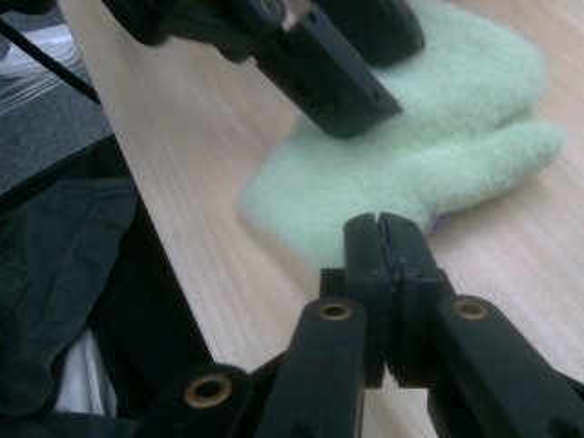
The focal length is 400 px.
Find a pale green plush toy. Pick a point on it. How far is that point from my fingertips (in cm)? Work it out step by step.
Where the fingertips would meet: at (372, 242), depth ~ 11.2 cm
Pale green plush toy: at (455, 150), depth ~ 13.0 cm
Ahead = object depth - fingertip depth = 13.0 - 11.2 = 1.8 cm
Right of the fingertips ~ 2.9 cm
Down from the fingertips ~ -2.9 cm
Straight-line distance = sqrt(ahead**2 + right**2 + down**2) = sqrt(1.8**2 + 2.9**2 + (-2.9)**2) = 4.5 cm
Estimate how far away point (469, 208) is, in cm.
13.8
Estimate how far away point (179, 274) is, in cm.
13.9
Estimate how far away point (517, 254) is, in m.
0.129
